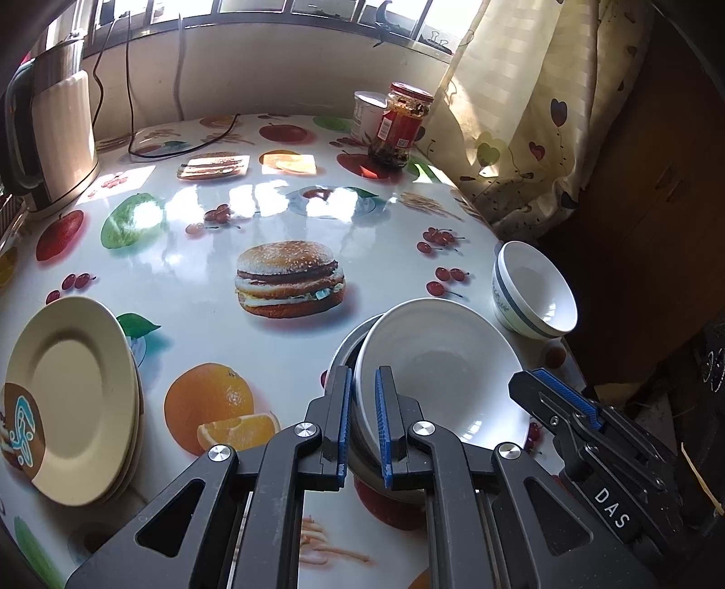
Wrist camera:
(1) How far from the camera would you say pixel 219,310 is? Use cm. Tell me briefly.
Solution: From the lens, pixel 219,310 is about 19 cm away.
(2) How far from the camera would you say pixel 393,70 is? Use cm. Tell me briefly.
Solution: From the lens, pixel 393,70 is about 45 cm away.
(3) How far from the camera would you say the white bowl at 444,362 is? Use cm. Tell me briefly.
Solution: From the lens, the white bowl at 444,362 is about 16 cm away.
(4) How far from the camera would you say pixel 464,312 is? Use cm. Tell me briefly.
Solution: From the lens, pixel 464,312 is about 16 cm away.
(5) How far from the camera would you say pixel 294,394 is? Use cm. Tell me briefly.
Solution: From the lens, pixel 294,394 is about 18 cm away.
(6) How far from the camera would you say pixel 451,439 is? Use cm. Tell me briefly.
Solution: From the lens, pixel 451,439 is about 7 cm away.
